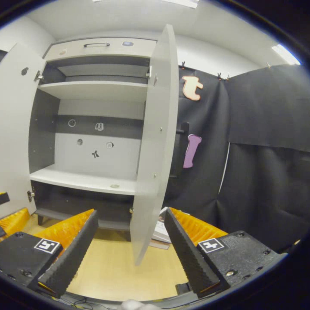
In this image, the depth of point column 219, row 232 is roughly 3.6 inches.
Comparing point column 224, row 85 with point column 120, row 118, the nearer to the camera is point column 120, row 118.
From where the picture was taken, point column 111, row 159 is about 27.7 inches away.
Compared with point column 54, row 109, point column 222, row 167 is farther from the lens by 20.7 inches.
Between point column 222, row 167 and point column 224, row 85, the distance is 32.9 inches.
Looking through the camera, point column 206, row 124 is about 41.5 inches away.
